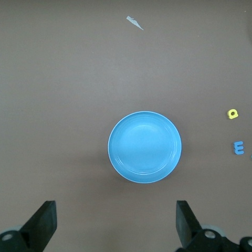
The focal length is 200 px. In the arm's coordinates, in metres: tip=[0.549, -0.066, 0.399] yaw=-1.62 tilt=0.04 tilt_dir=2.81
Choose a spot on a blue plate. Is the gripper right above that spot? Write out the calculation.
Blue plate: at (145, 147)
Spot straight below the gripper: (127, 132)
Error right in the picture ≈ 0.047 m
Error up in the picture ≈ -0.043 m
Picture right, in the arm's axes = (cos(yaw), sin(yaw)) = (cos(-1.62), sin(-1.62)) = (-0.049, -0.999)
Picture up, in the arm's axes = (-sin(yaw), cos(yaw)) = (0.999, -0.049)
Move = error right * picture right + error up * picture up = 0.047 * (-0.049, -0.999) + (-0.043) * (0.999, -0.049) = (-0.045, -0.045) m
New position = tip + move = (0.549, -0.066) + (-0.045, -0.045) = (0.504, -0.111) m
Length of the move = sqrt((-0.045)^2 + (-0.045)^2) = 0.064 m
Lined up (within 0.02 m)? 0.064 >= 0.02, so no
